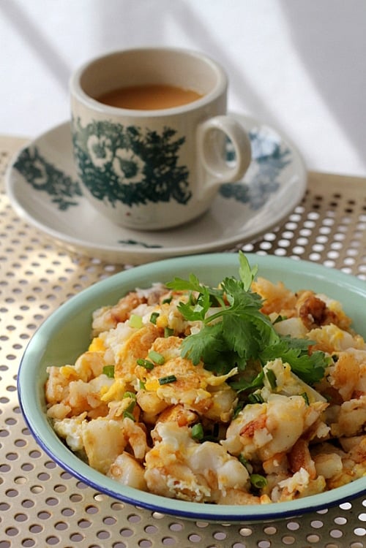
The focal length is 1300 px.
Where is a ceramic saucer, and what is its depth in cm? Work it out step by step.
Pixel: (114, 243)
Edge pixels: (13, 204), (301, 197)
Apparent span = √((301 - 13)² + (204 - 197)²) = 288 px
Physical span ≈ 14.0 cm
Distance from the camera = focal length × physical span / apparent span = 1300 × 14.0 / 288 = 63.2 cm
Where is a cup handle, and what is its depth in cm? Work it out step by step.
Pixel: (217, 152)
Edge pixels: (219, 115), (225, 182)
Apparent span = √((225 - 219)² + (182 - 115)²) = 67 px
Physical span ≈ 3.1 cm
Distance from the camera = focal length × physical span / apparent span = 1300 × 3.1 / 67 = 60.1 cm
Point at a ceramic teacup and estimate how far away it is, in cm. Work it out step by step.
Pixel: (154, 135)
Edge pixels: (132, 49), (177, 224)
Apparent span = √((177 - 132)² + (224 - 49)²) = 181 px
Physical span ≈ 8.5 cm
Distance from the camera = focal length × physical span / apparent span = 1300 × 8.5 / 181 = 61.0 cm
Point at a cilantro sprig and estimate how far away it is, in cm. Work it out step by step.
Pixel: (240, 330)
Edge pixels: (167, 283), (315, 381)
Apparent span = √((315 - 167)² + (381 - 283)²) = 178 px
Physical span ≈ 6.6 cm
Distance from the camera = focal length × physical span / apparent span = 1300 × 6.6 / 178 = 48.2 cm
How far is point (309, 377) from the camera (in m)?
0.479
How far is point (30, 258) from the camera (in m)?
0.604
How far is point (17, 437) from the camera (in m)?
0.510
